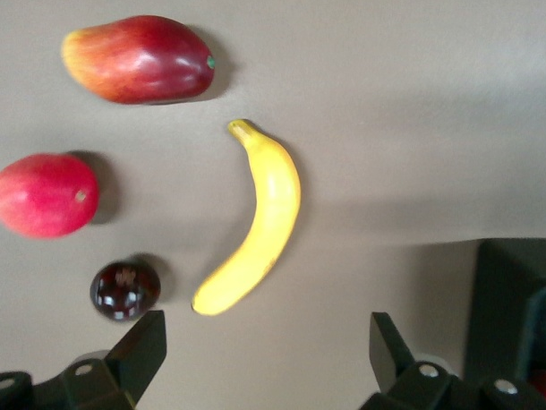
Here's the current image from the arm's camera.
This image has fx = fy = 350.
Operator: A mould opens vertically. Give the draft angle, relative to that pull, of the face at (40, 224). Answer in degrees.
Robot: 63
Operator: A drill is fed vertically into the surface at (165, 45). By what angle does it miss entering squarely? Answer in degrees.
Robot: 27
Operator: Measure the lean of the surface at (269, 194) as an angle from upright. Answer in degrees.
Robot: 80
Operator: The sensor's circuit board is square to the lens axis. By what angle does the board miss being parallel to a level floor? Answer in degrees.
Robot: 18
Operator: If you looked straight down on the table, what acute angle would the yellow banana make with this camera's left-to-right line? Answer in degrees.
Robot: 77
